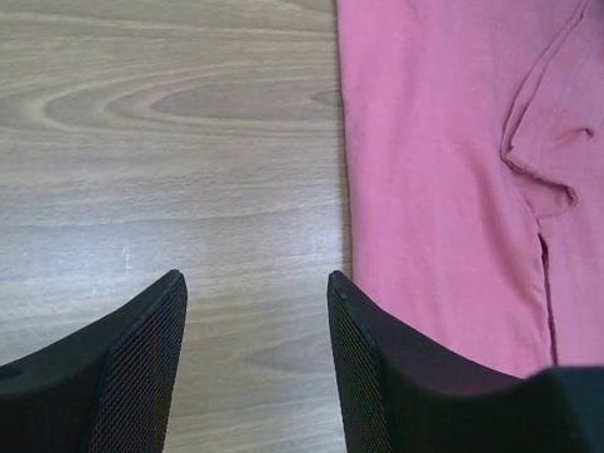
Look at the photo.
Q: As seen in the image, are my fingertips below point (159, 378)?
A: No
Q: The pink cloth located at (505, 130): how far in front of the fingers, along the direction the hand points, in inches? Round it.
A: 6 inches
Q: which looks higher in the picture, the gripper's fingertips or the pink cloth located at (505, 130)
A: The pink cloth located at (505, 130)
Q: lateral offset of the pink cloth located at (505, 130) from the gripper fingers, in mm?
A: Right by 154 millimetres
